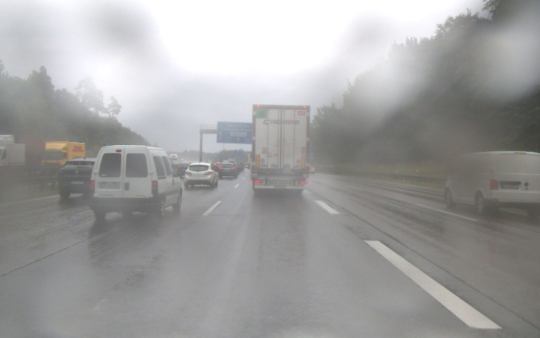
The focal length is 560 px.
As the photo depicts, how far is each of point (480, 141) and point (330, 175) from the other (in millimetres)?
49270

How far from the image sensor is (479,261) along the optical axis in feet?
28.9

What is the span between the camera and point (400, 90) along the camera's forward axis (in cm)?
7887

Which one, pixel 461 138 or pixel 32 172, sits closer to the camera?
pixel 32 172

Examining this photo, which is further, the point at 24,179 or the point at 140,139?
the point at 24,179

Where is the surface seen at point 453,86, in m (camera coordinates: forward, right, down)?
(65.30, 21.74, -9.26)

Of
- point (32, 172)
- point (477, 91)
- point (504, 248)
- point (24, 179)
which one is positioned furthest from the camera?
point (477, 91)

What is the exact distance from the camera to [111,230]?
1387 cm

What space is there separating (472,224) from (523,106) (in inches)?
1443

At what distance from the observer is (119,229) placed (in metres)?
14.0

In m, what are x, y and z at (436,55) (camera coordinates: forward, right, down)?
(65.39, 19.70, -12.76)

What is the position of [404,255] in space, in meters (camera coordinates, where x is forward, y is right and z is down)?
(9.29, 2.24, 1.37)

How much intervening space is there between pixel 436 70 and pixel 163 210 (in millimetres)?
54785

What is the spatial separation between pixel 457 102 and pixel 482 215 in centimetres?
5441

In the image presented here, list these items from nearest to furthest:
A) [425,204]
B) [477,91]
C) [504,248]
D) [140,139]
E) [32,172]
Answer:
[140,139], [504,248], [425,204], [32,172], [477,91]

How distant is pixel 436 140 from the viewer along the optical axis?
68.1 metres

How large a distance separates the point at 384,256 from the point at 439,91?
196 feet

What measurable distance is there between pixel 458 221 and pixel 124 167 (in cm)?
884

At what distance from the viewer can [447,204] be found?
21.4 metres

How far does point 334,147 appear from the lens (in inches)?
980

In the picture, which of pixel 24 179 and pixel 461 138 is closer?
pixel 24 179

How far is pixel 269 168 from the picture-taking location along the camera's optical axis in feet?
81.7

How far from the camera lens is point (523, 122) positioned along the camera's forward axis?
160ft
